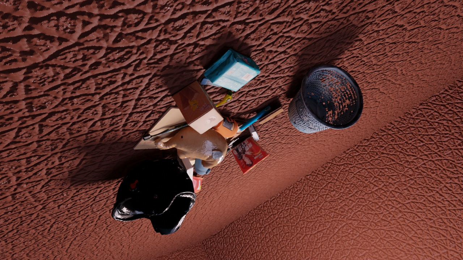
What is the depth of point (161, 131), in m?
0.994
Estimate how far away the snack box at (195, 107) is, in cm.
86.3
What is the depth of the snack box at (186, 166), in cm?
121.8
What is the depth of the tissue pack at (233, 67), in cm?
82.6
